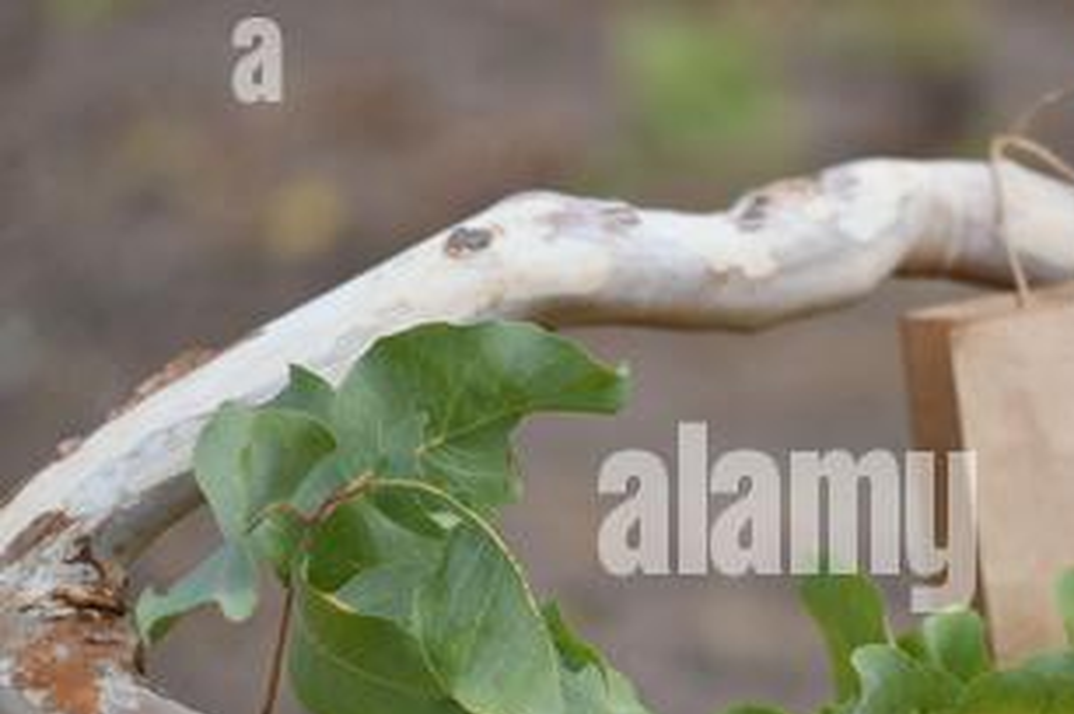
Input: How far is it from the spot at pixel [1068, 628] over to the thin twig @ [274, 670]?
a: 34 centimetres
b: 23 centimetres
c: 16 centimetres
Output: a: 34 centimetres
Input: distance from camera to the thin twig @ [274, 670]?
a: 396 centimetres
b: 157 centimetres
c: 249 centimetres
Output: b: 157 centimetres
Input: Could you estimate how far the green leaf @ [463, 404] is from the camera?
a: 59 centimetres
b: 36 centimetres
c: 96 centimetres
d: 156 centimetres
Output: d: 156 centimetres
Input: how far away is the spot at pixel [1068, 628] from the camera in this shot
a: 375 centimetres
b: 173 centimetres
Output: b: 173 centimetres
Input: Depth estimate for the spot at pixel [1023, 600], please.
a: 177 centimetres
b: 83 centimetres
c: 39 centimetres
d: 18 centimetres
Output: a: 177 centimetres
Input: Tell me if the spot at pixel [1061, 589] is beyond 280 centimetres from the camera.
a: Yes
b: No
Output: b: No
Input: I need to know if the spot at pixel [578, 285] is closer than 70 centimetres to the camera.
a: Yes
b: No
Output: b: No
